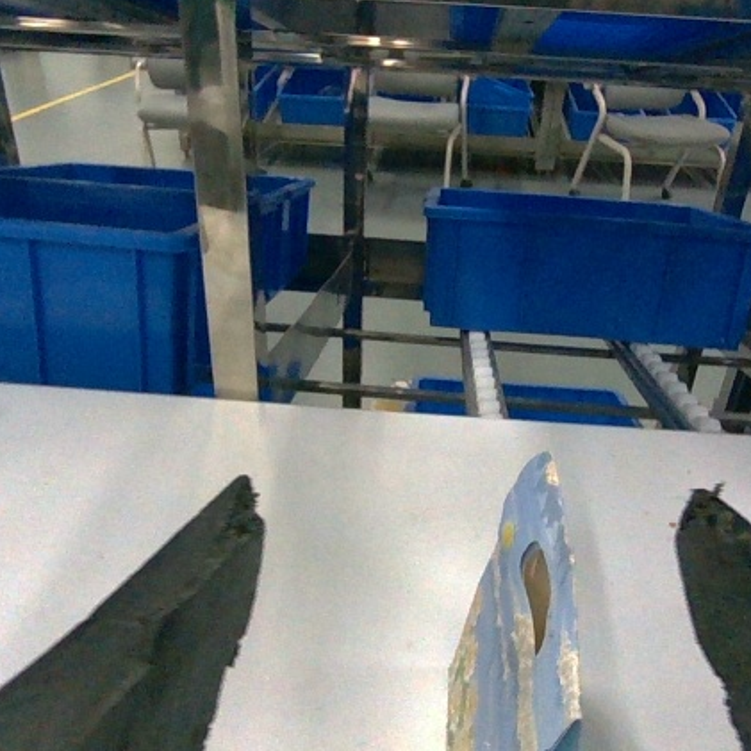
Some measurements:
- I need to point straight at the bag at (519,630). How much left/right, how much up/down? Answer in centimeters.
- Slide 3.2 centimetres right and 15.8 centimetres down.
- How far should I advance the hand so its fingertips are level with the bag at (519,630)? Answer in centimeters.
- Roughly 10.1 centimetres ahead of the tips.
